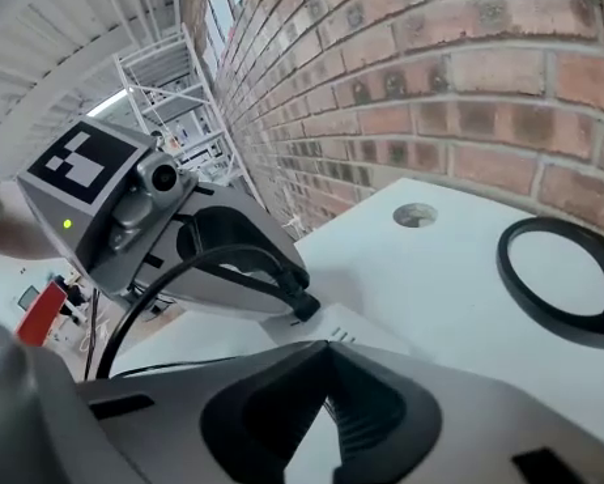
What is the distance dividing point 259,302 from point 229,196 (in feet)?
0.28

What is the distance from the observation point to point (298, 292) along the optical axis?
131 mm

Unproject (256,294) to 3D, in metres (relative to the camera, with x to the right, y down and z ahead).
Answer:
(-0.027, 0.032, 0.117)

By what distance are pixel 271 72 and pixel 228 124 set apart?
3.845ft

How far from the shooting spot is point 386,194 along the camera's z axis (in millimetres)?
295

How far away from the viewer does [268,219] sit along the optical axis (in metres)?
0.15

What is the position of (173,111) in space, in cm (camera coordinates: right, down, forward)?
(-123.3, -119.2, 151.2)

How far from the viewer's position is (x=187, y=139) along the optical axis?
1.48 metres

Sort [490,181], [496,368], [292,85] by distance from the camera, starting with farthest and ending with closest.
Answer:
1. [292,85]
2. [490,181]
3. [496,368]

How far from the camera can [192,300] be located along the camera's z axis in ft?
0.35

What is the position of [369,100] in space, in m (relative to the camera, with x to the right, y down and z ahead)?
(0.111, -0.249, 0.287)

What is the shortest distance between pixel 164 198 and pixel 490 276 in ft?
0.87

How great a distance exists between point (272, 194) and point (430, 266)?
129.3 centimetres

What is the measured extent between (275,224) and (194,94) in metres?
1.92

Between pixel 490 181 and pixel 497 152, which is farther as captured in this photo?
pixel 490 181

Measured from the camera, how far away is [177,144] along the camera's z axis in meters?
1.43

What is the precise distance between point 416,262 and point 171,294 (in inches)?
7.88

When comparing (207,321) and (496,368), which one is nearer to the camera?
(496,368)

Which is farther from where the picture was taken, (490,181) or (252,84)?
(252,84)

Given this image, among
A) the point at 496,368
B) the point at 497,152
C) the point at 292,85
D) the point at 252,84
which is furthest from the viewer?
the point at 252,84

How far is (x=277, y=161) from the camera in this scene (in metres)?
0.89

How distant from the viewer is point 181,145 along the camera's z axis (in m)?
1.47

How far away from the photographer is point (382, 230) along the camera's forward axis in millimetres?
229
